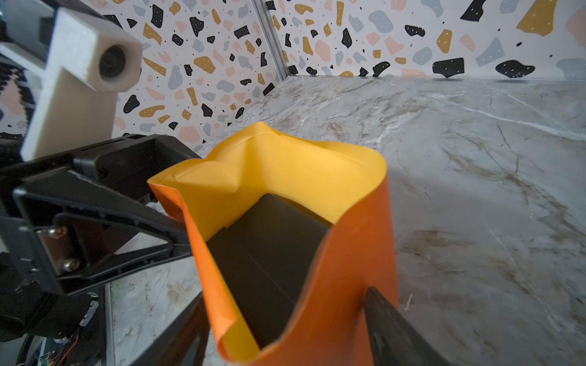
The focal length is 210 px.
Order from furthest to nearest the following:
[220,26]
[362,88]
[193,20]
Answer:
[220,26], [193,20], [362,88]

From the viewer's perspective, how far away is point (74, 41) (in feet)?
0.338

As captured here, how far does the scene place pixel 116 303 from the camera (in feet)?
1.159

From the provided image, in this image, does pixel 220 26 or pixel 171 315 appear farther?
pixel 220 26

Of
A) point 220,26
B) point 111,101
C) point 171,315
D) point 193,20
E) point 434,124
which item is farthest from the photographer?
point 220,26

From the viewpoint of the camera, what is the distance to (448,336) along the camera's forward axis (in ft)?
0.600

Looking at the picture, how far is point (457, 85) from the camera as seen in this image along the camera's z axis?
0.388m

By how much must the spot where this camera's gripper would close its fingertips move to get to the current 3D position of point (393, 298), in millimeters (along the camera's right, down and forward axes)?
(57, 10, 18)

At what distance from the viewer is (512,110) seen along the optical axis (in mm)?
309

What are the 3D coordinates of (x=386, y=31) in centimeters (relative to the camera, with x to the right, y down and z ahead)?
(22.5, -32.1, 47.1)

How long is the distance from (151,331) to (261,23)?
2.634 ft

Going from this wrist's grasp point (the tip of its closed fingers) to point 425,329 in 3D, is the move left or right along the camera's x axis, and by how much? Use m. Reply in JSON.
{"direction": "right", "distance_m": 0.127}

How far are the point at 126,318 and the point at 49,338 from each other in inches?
4.57

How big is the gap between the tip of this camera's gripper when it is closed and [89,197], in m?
0.110

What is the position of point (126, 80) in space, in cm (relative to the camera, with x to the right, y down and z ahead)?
(-10.7, -6.2, 13.5)

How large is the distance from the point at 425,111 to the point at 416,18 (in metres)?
0.199

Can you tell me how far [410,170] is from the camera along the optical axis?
0.306 metres

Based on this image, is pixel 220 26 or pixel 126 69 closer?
pixel 126 69

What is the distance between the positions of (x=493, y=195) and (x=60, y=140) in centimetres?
40.5

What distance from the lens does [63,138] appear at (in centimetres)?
13.0

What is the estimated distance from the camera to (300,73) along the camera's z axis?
752mm

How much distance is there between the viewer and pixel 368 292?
9.1cm

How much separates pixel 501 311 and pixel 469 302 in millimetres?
21

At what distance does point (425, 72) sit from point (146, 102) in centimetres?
71.8

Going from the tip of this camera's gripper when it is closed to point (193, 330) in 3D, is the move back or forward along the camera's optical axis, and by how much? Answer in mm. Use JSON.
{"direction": "back", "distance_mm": 18}

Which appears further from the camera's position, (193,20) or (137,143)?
(193,20)

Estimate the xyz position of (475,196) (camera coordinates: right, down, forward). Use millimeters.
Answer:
(228, 17, 250)
